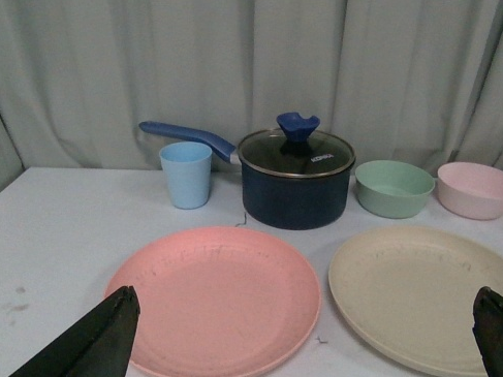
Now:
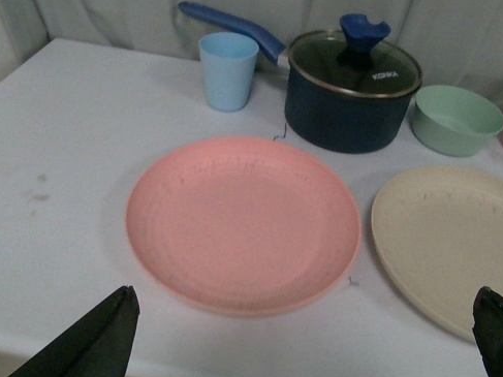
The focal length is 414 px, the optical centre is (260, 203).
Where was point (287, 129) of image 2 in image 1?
[247, 216]
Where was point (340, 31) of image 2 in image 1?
[279, 128]
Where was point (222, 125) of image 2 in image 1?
[187, 221]
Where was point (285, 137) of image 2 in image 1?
[246, 224]
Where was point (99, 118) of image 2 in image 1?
[73, 230]
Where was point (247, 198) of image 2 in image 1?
[215, 281]
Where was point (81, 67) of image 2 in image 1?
[54, 189]
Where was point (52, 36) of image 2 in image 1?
[26, 166]
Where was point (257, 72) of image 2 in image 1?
[215, 172]
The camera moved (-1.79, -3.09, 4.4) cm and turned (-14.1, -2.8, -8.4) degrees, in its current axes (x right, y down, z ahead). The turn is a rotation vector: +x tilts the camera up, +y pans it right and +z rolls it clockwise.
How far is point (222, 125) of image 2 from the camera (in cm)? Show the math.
Match in image 1: (187, 221)
Lens distortion: small
Without the rotation = (187, 221) rotated by (14.1, 2.8, 8.4) degrees = (212, 109)
Parallax in y = 109 - 125 = -16 px
Pixels from centre = 109 - 203 = -94 px
Depth = (focal length × move down - pixels from centre × move ahead) / parallax = (414 × (-3.09) - (-94) × 4.4) / (-16) = (-1279.26 - (-413.6)) / (-16) = -865.66 / (-16) = 54.1 cm
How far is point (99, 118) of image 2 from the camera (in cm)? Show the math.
Match in image 1: (73, 230)
Lens distortion: small
Without the rotation = (73, 230) rotated by (14.1, 2.8, 8.4) degrees = (99, 102)
Parallax in y = 102 - 118 = -16 px
Pixels from centre = 102 - 203 = -101 px
Depth = (focal length × move down - pixels from centre × move ahead) / parallax = (414 × (-3.09) - (-101) × 4.4) / (-16) = (-1279.26 - (-444.4)) / (-16) = -834.86 / (-16) = 52.2 cm
